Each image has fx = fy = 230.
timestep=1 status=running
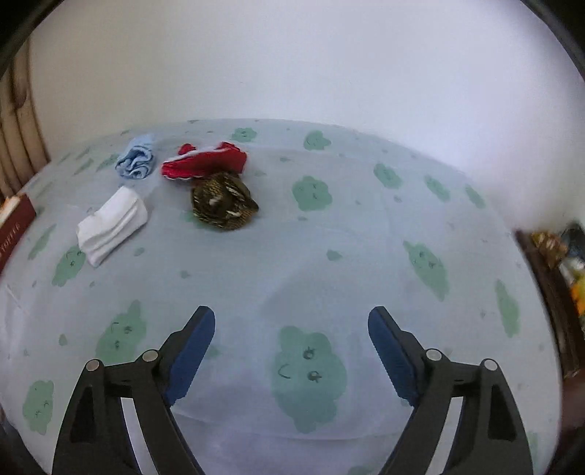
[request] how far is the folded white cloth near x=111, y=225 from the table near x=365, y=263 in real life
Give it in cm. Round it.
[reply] Roughly 24 centimeters.
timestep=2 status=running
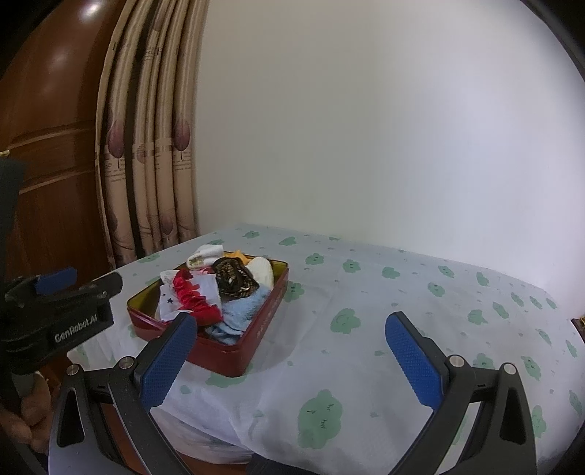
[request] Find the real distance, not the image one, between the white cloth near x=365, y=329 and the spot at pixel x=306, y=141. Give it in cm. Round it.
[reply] That's roughly 56 centimeters.
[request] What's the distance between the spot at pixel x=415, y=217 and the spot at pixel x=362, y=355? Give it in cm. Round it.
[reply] My estimate is 47 centimeters.
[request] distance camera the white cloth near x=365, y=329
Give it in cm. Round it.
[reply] 32 centimeters or so.
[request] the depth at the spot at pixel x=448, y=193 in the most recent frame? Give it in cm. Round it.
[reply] I'd say 51 centimeters.
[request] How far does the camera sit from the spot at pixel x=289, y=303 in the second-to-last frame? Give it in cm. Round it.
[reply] Around 16 centimeters.
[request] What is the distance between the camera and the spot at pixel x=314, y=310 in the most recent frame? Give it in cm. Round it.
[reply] 36 centimeters or so.
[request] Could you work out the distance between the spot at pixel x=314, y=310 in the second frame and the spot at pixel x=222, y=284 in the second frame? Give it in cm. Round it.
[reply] Just about 16 centimeters.
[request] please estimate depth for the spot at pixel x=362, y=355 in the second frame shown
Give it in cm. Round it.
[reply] Around 26 centimeters.
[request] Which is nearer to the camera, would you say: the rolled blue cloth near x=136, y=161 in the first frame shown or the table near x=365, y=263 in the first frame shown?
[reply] The table, by the look of it.
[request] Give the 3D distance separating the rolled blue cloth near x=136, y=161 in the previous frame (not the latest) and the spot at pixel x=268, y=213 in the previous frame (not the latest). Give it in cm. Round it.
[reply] Best guess: 21 centimeters.
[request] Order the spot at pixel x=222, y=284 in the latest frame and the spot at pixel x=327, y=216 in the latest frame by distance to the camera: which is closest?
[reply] It looks like the spot at pixel x=222, y=284 in the latest frame is nearer.
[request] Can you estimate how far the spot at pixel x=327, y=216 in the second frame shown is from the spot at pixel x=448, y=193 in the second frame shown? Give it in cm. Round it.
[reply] Around 38 centimeters, point to point.
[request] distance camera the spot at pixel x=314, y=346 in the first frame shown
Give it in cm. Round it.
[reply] About 14 centimeters from the camera.
